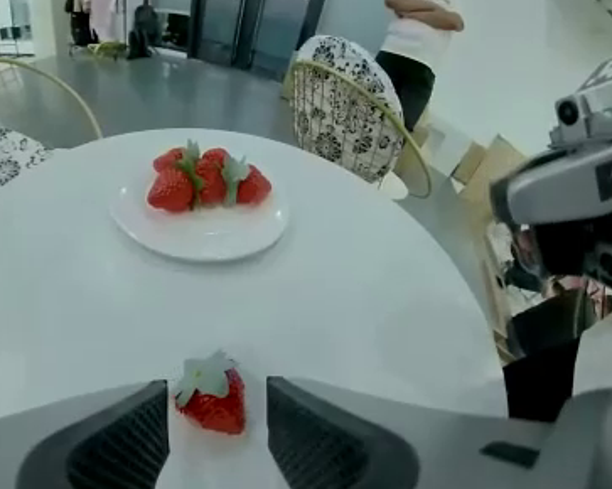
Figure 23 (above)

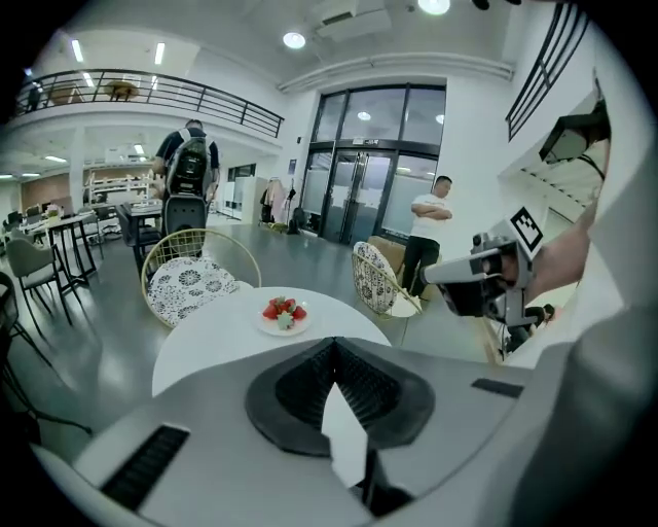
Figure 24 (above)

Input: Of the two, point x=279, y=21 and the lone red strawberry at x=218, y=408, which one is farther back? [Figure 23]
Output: point x=279, y=21
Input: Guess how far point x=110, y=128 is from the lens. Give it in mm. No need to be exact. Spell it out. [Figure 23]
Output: one thousand three hundred ninety-five millimetres
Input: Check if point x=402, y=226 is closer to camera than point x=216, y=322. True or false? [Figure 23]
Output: false
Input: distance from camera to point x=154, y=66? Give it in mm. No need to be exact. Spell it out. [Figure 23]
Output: two thousand four hundred sixty-three millimetres
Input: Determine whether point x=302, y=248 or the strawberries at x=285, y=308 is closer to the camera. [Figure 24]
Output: the strawberries at x=285, y=308
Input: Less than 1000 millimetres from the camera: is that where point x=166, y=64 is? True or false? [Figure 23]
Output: false
